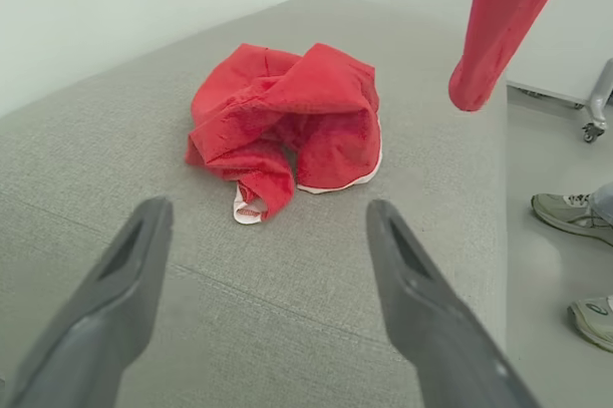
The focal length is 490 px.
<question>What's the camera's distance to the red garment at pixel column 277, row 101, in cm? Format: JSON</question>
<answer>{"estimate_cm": 38.2}</answer>
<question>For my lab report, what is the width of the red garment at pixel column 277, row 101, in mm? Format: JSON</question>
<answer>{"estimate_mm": 158}</answer>
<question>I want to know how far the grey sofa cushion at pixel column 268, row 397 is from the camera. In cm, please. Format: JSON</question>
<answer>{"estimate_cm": 37.4}</answer>
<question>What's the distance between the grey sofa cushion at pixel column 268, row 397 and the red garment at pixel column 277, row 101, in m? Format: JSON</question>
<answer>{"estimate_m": 0.230}</answer>
